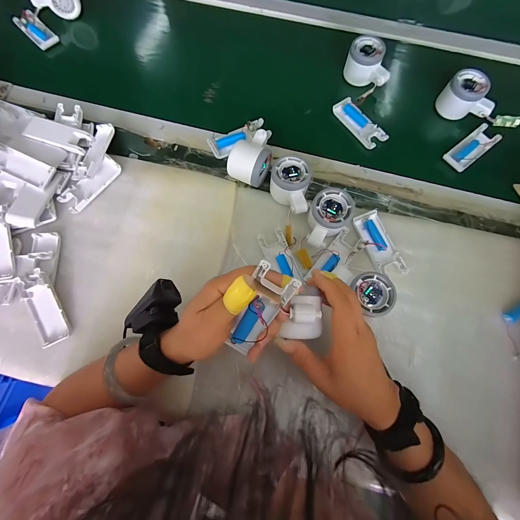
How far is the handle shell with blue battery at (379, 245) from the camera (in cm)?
39.5
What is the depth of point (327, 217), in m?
0.362
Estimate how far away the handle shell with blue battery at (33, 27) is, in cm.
52.2
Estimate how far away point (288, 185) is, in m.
0.381
